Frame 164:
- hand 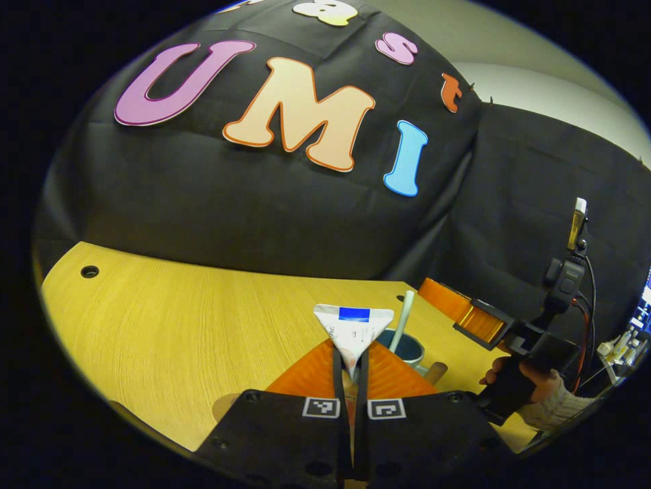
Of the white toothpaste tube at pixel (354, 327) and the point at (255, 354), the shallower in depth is the white toothpaste tube at pixel (354, 327).
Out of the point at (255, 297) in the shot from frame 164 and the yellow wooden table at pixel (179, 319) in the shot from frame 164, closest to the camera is the yellow wooden table at pixel (179, 319) in the shot from frame 164.
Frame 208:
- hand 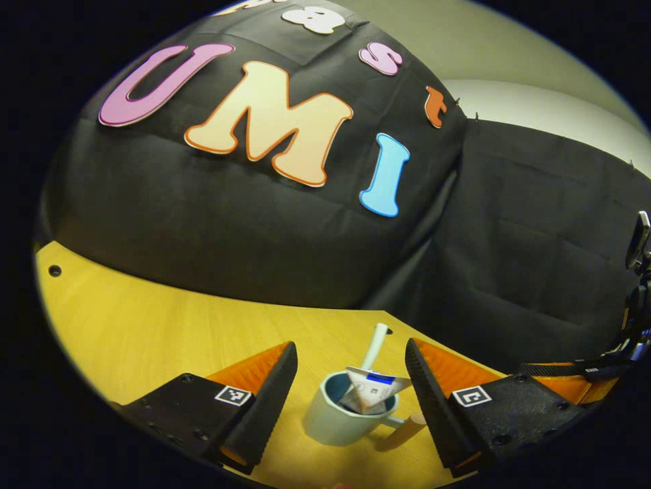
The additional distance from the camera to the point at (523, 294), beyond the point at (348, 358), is 16.1 cm.
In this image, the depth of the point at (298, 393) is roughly 24.1 cm.
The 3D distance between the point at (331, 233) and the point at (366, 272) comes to 20.2 cm.
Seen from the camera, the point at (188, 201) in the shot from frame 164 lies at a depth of 41.4 cm.
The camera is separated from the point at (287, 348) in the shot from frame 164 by 30.5 cm.
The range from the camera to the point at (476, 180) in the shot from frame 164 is 75.4 cm.
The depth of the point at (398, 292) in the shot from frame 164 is 70.4 cm.
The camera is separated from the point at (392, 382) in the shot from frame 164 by 7.8 cm.
